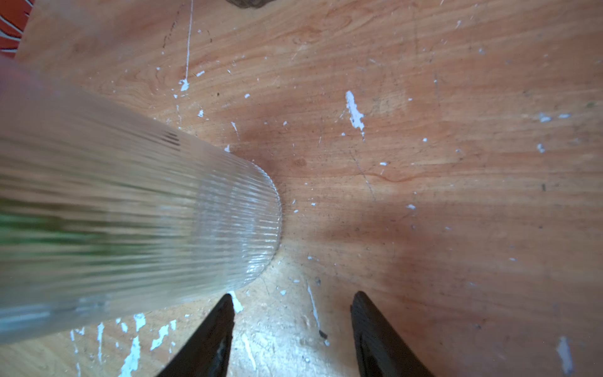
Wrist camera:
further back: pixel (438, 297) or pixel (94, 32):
pixel (94, 32)
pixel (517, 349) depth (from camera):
9.0 centimeters
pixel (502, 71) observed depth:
11.3 centimeters
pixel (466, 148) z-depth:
11.2 centimeters
